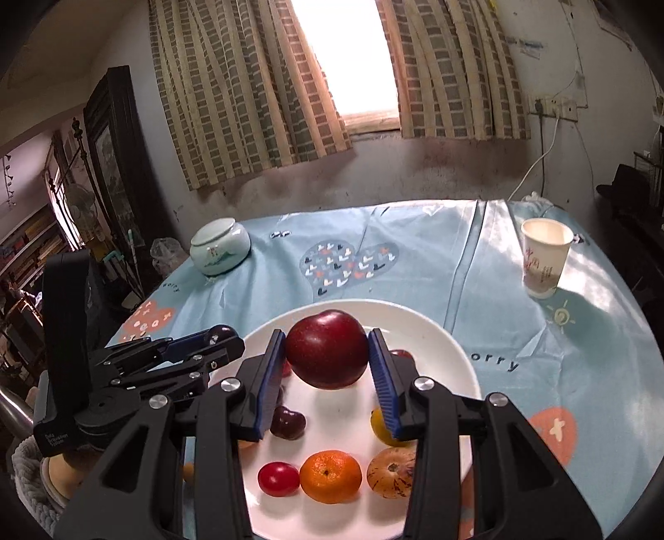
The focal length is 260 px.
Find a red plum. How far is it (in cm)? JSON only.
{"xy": [327, 355], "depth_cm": 10.5}
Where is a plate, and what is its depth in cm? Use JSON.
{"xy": [415, 320], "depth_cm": 24.6}
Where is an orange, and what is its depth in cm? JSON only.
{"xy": [331, 476], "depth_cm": 13.2}
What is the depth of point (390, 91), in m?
0.753
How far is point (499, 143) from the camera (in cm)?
70.7
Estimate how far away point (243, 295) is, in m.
0.409
